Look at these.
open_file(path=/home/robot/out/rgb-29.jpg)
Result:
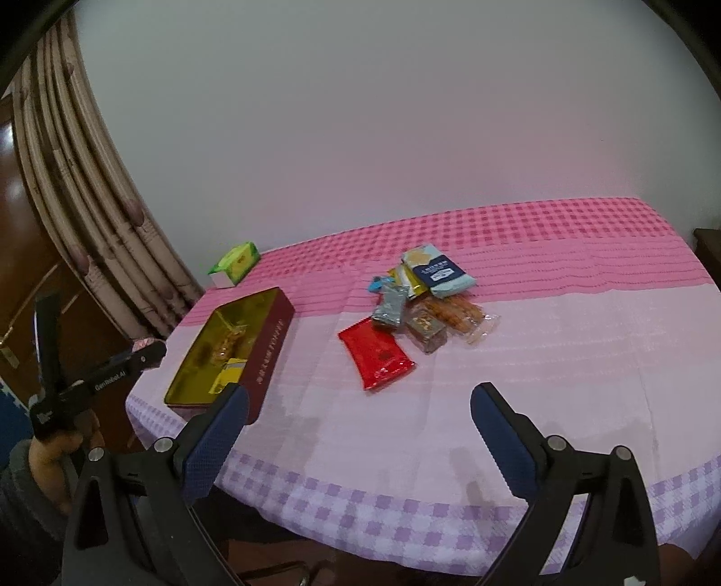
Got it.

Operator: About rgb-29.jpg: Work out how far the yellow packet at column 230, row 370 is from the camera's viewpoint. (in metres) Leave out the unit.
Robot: 0.388
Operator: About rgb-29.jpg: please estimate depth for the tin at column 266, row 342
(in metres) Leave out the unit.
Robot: 0.385
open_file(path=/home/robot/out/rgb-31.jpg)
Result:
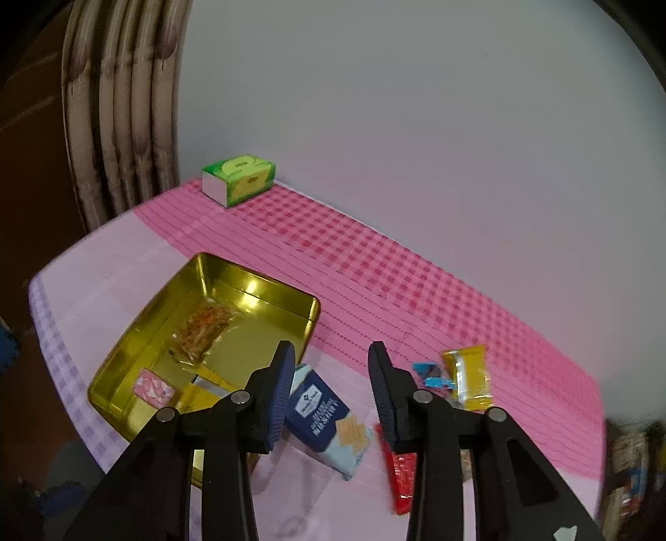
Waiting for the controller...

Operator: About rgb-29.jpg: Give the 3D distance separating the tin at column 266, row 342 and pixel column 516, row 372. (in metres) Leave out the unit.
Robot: 0.326
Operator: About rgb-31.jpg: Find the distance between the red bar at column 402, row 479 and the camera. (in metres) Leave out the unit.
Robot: 0.207
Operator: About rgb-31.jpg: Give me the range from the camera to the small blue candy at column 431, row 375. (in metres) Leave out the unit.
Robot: 0.291
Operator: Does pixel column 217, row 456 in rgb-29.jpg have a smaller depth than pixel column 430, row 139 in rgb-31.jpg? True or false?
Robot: True.
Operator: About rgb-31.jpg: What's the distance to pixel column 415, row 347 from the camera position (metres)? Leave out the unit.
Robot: 0.347
